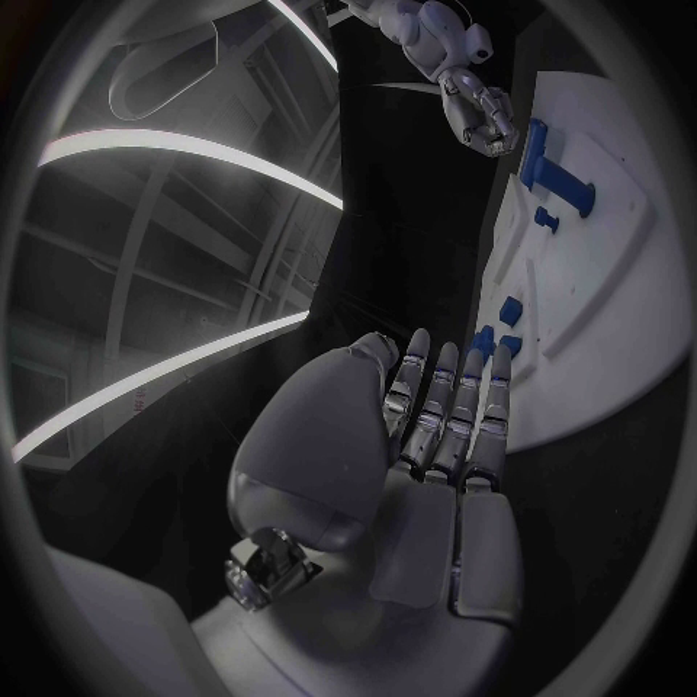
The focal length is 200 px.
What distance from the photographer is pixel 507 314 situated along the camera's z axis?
0.442ft

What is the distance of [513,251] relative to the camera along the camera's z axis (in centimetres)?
17.7

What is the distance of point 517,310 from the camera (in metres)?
0.13
